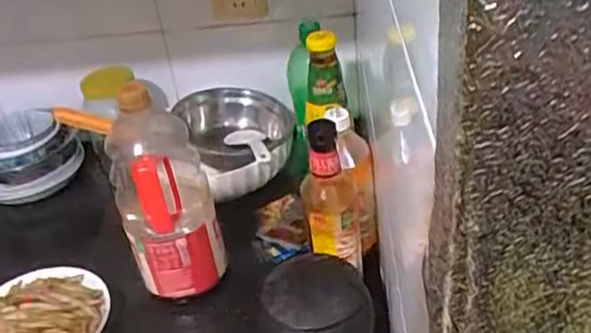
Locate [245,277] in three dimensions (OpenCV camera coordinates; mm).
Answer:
(-67, 149, 846)

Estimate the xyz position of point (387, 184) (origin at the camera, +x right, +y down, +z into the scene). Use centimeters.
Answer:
(11.1, 2.2, 76.4)

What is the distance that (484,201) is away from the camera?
21.9 centimetres

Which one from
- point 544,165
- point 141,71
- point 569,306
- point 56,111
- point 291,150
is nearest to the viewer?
point 544,165

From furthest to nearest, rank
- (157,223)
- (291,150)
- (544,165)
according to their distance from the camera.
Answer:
(291,150), (157,223), (544,165)

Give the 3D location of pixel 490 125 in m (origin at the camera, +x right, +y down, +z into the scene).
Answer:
(0.063, -0.013, 0.202)

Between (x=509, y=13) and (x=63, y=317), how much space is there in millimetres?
722

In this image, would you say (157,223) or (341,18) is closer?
(157,223)

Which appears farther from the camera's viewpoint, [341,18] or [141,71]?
[141,71]

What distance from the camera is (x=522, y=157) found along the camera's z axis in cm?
20.9

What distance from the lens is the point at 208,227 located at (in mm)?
751

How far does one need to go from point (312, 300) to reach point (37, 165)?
23.48 inches

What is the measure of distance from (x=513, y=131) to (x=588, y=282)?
0.08 meters

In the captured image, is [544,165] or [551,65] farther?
[544,165]

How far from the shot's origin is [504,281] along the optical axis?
0.797 feet

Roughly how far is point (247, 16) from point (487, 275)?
2.796 ft

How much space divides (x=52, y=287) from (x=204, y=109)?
0.35 m

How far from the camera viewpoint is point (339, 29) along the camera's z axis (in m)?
0.97

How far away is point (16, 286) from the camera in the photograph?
33.07 inches

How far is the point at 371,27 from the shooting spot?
945 mm

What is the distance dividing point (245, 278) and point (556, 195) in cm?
66.0

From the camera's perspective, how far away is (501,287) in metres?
0.24

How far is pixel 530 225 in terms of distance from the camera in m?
0.23
